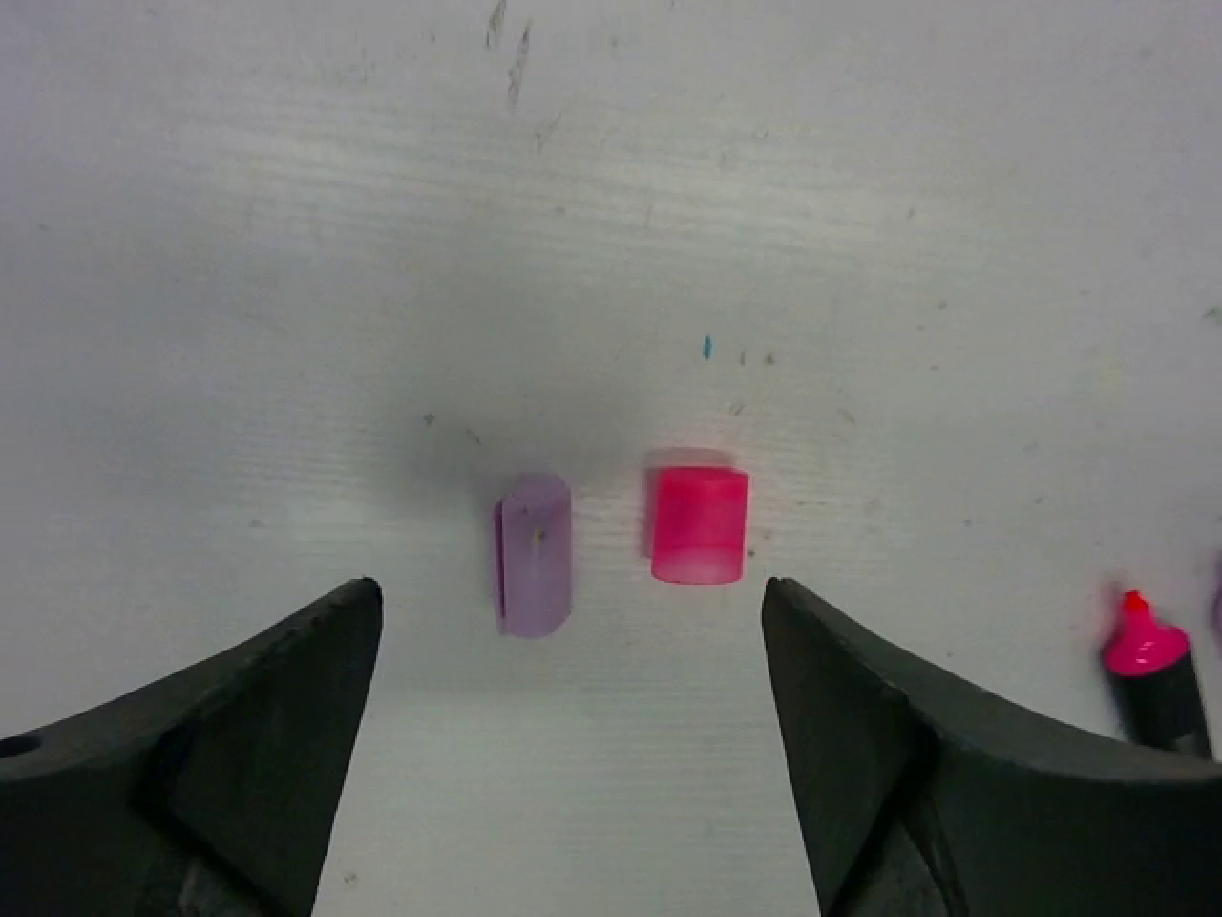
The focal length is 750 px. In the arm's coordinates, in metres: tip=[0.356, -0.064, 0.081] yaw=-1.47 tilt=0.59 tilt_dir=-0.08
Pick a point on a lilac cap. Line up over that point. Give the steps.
Lilac cap: pixel (537, 511)
Spot straight below the gripper: (566, 506)
Error right in the image ≈ -0.007 m
Error up in the image ≈ 0.001 m
Image right, in the arm's axes = (cos(yaw), sin(yaw)) = (cos(-1.47), sin(-1.47)) = (0.101, -0.995)
Image up, in the arm's axes = (-sin(yaw), cos(yaw)) = (0.995, 0.101)
Move = error right × image right + error up × image up = -0.007 × (0.101, -0.995) + 0.001 × (0.995, 0.101) = (0.000, 0.007) m
Goal = tip + move = (0.356, -0.064) + (0.000, 0.007) = (0.356, -0.057) m
Length of the move = √(0.000² + 0.007²) = 0.007 m
Already lined up (within 0.02 m)? 0.007 < 0.02, so yes
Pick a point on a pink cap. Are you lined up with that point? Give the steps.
Pink cap: pixel (701, 501)
Spot straight below the gripper: (566, 506)
Error right in the image ≈ 0.037 m
Error up in the image ≈ -0.001 m
Image right, in the arm's axes = (cos(yaw), sin(yaw)) = (cos(-1.47), sin(-1.47)) = (0.101, -0.995)
Image up, in the arm's axes = (-sin(yaw), cos(yaw)) = (0.995, 0.101)
Move = error right × image right + error up × image up = 0.037 × (0.101, -0.995) + (-0.001) × (0.995, 0.101) = (0.003, -0.037) m
Goal = tip + move = (0.356, -0.064) + (0.003, -0.037) = (0.359, -0.101) m
Length of the move = √(0.003² + (-0.037)²) = 0.037 m
Lined up (within 0.02 m)? 0.037 ≥ 0.02, so no
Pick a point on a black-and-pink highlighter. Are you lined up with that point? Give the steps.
Black-and-pink highlighter: pixel (1148, 658)
Spot straight below the gripper: (566, 506)
Error right in the image ≈ 0.188 m
Error up in the image ≈ -0.060 m
Image right, in the arm's axes = (cos(yaw), sin(yaw)) = (cos(-1.47), sin(-1.47)) = (0.101, -0.995)
Image up, in the arm's axes = (-sin(yaw), cos(yaw)) = (0.995, 0.101)
Move = error right × image right + error up × image up = 0.188 × (0.101, -0.995) + (-0.060) × (0.995, 0.101) = (-0.041, -0.193) m
Goal = tip + move = (0.356, -0.064) + (-0.041, -0.193) = (0.315, -0.257) m
Length of the move = √((-0.041)² + (-0.193)²) = 0.197 m
Lined up (within 0.02 m)? 0.197 ≥ 0.02, so no
